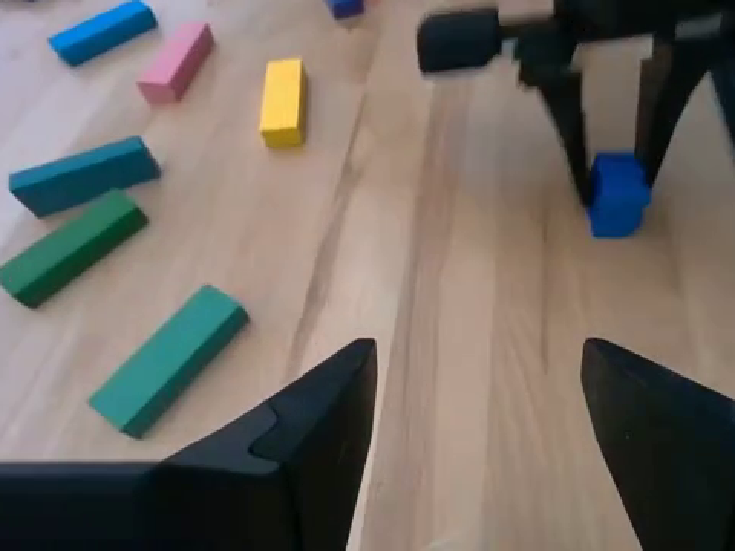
the green bar located at (158, 372) width across (cm): 2.7
depth order the green bar located at (158, 372) vs the yellow brick - farther: yellow brick
